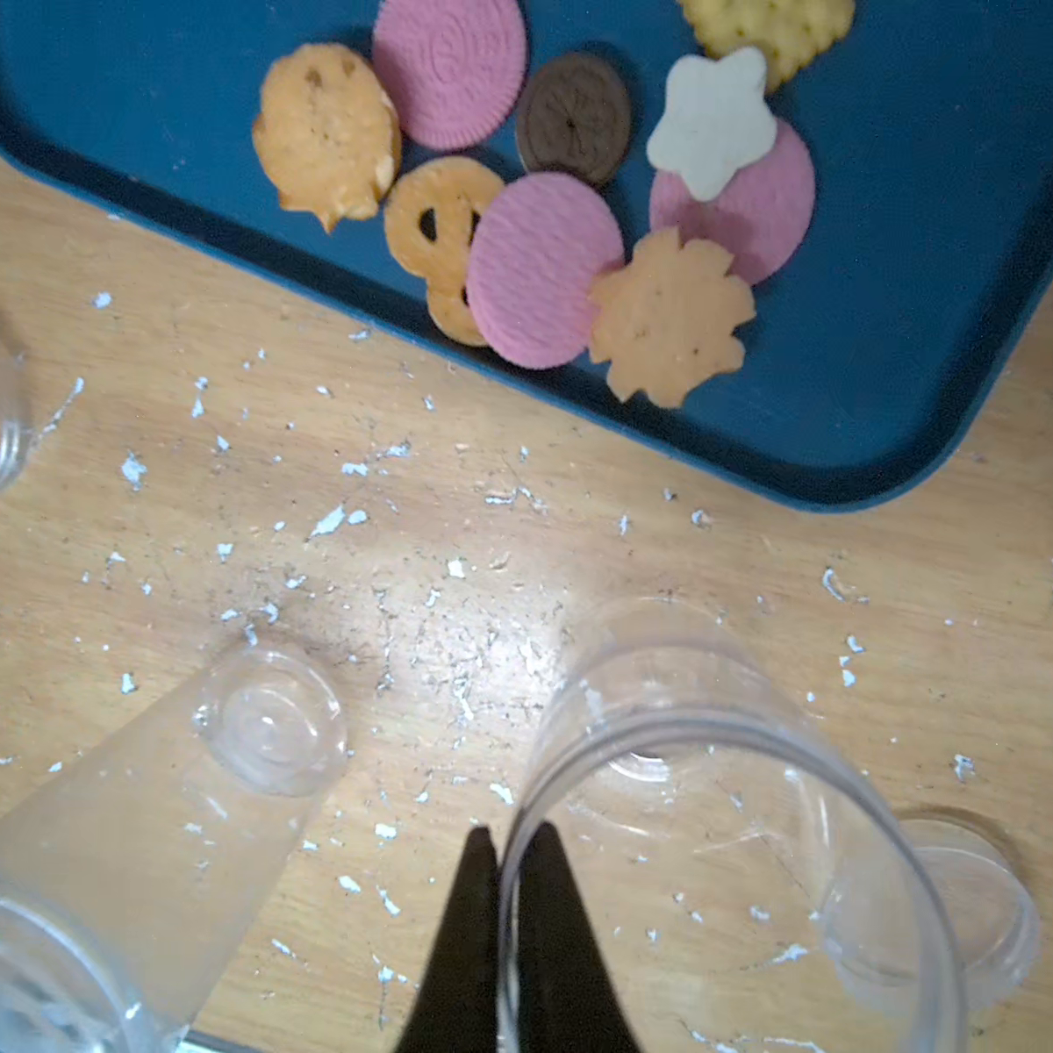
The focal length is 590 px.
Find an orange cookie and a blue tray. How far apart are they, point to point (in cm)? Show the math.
Orange cookie: at (324, 133), depth: about 16.0 cm
Blue tray: at (967, 115), depth: about 15.1 cm
Difference in the image plane: about 16.8 cm
Depth difference = 16.0 - 15.1 = 0.9 cm
Straight-line distance = sqrt(difference in the image plane^2 + depth difference^2) = sqrt(16.8^2 + 0.9^2) = 16.8 cm
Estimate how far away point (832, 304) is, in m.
0.17
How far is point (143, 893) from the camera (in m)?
0.13
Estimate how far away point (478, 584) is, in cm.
19.9
